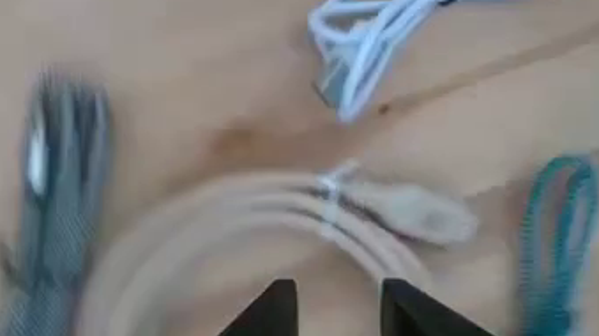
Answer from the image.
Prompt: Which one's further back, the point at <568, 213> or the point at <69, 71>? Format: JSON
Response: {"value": "point at <568, 213>"}

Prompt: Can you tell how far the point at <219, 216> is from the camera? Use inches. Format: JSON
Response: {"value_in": 8.3}

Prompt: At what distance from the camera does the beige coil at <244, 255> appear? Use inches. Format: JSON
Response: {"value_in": 8.4}

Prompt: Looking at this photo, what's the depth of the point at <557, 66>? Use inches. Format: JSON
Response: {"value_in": 8.5}

